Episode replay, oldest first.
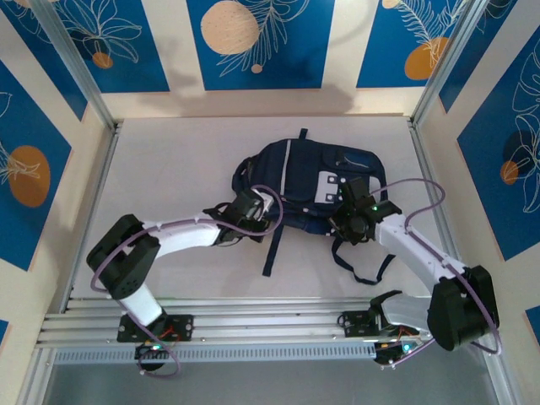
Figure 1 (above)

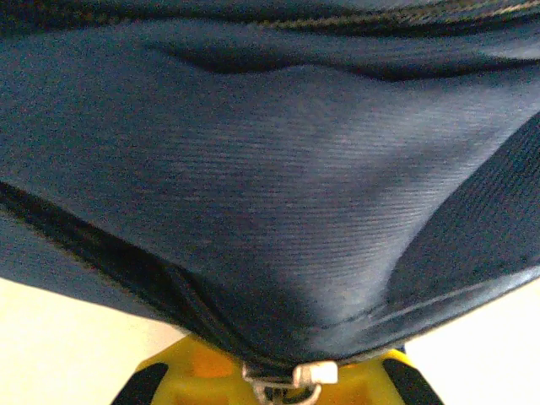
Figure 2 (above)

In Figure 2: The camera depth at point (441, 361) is 14.1 centimeters.
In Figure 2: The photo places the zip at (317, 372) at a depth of 5.9 centimeters.
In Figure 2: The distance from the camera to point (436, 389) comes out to 13.9 centimeters.
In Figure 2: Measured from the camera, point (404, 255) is 6.7 centimeters away.
